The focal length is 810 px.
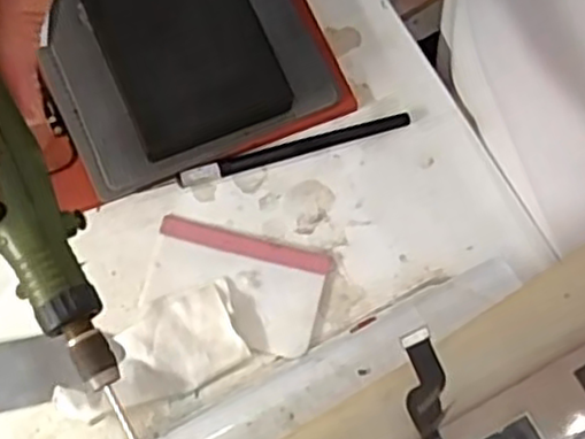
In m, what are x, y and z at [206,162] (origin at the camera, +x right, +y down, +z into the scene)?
(-0.041, -0.027, 0.383)

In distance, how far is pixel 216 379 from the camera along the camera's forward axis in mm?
355

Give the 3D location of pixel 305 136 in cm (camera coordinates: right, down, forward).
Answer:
(0.6, -4.1, 39.8)

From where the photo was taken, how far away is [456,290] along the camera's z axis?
29.6 cm

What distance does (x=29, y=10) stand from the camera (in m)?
0.22

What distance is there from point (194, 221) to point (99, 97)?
7.6cm

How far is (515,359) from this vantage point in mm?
217

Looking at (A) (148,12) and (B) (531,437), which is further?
(A) (148,12)

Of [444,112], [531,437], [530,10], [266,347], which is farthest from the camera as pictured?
[444,112]

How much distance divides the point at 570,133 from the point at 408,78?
0.11 meters

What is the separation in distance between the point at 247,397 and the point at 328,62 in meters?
0.19

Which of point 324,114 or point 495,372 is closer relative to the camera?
point 495,372

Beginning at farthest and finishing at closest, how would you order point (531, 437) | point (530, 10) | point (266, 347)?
point (266, 347) → point (530, 10) → point (531, 437)

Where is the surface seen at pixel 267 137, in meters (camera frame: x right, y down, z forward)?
(-0.012, -0.040, 0.391)

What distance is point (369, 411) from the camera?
0.21 m

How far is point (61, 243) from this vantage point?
203 mm

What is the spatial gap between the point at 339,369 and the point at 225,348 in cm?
8.8

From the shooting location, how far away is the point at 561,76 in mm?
313

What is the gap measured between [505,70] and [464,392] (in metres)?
0.17

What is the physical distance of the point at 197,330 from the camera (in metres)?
0.36

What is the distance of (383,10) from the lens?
424 millimetres

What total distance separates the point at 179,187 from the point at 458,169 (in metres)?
0.14

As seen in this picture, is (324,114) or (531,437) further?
(324,114)
